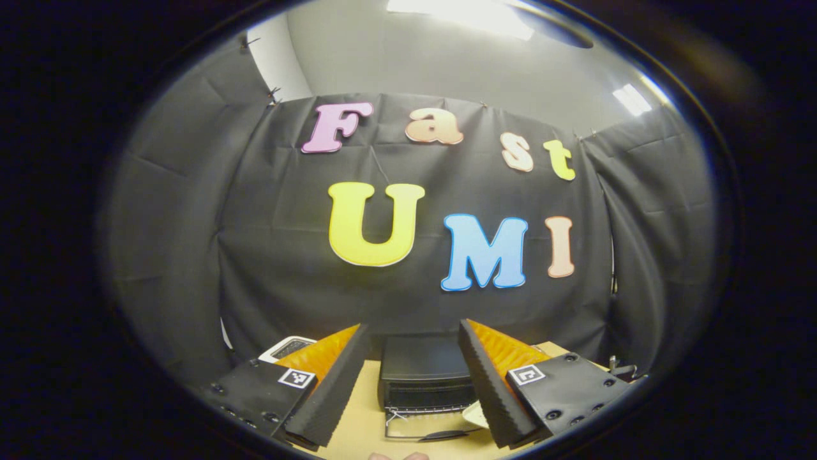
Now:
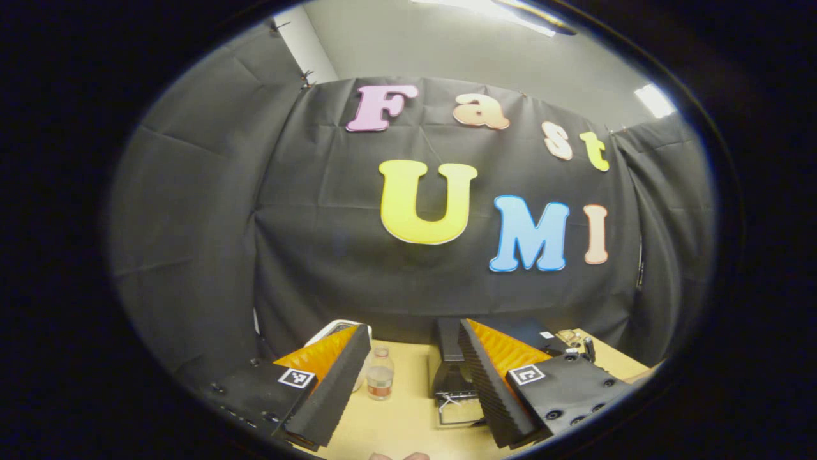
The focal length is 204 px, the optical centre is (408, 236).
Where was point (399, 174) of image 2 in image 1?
[346, 196]
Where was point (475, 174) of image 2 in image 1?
[422, 193]
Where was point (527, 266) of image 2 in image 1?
[482, 284]
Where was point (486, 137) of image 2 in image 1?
[438, 153]
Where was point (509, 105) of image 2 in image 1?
[466, 118]
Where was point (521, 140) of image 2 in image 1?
[477, 154]
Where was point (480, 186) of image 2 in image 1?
[430, 205]
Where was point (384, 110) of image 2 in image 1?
[338, 130]
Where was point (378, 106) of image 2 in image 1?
[333, 126]
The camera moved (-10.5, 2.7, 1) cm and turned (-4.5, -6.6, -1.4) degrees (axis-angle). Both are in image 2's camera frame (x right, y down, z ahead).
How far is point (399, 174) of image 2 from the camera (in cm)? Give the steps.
Match in image 1: (346, 196)
Lens distortion: too large to triangulate
Depth by eye ~ 70.8 cm
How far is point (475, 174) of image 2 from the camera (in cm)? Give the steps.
Match in image 1: (422, 193)
Lens distortion: too large to triangulate
Depth by eye ~ 70.1 cm
